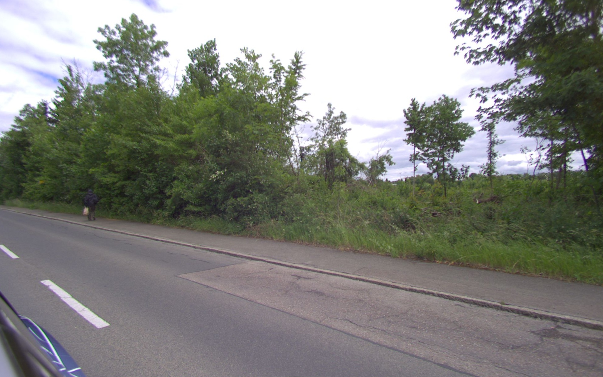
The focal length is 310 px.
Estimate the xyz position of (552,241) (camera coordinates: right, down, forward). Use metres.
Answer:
(5.51, 1.13, 6.75)

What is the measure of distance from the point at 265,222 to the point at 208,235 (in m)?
2.29

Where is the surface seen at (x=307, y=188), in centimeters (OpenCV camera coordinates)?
(37, 4, 1038)

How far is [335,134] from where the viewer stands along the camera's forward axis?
38.7 m

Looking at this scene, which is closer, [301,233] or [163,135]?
[301,233]

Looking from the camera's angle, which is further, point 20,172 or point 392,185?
point 20,172

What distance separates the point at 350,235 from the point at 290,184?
3.76 meters

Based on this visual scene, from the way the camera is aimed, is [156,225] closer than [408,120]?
Yes

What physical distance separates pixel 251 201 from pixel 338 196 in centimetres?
359

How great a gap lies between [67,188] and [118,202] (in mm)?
10951

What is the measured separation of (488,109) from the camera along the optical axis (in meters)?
9.21

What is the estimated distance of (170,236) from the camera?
11.3 meters

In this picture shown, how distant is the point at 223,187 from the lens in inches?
461

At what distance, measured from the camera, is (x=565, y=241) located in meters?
6.54

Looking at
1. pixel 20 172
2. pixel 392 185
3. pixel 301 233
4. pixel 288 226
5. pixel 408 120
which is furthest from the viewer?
pixel 20 172

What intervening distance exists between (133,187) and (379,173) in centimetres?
2528

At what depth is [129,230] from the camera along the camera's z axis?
13.5 meters

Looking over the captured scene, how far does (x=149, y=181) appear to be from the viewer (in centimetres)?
1513

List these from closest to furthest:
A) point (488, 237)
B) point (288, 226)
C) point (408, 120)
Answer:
point (488, 237), point (288, 226), point (408, 120)

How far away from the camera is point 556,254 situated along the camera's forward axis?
5.45m

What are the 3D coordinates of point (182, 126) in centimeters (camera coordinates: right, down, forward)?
(-517, -269, 1422)

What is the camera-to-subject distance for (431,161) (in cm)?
2307

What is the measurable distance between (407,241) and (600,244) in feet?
12.6
